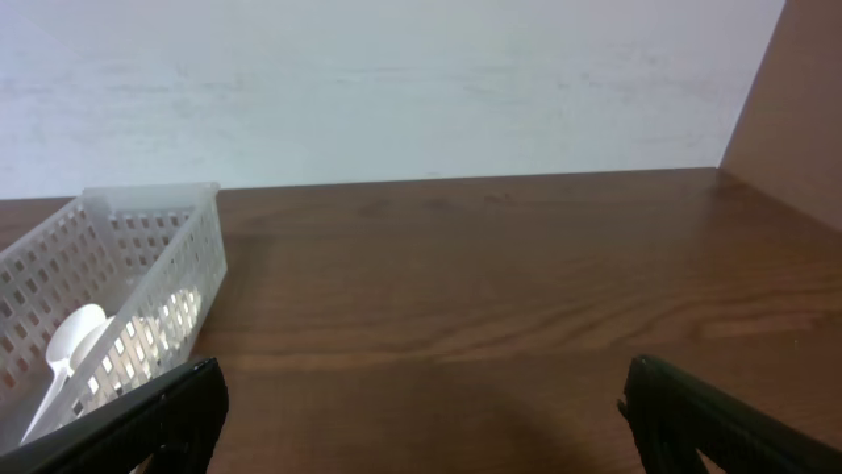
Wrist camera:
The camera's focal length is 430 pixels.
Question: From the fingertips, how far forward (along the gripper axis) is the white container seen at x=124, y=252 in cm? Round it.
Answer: Only counting the approach direction, the white container seen at x=124, y=252 is forward of the fingertip plane by 30cm.

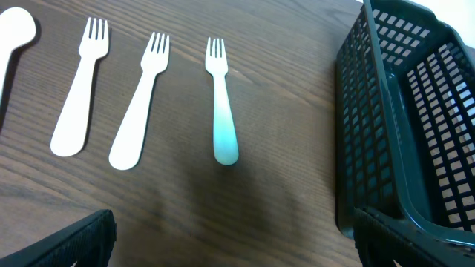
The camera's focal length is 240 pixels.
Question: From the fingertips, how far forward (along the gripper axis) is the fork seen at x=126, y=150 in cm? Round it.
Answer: Only counting the approach direction, the fork seen at x=126, y=150 is forward of the fingertip plane by 10cm.

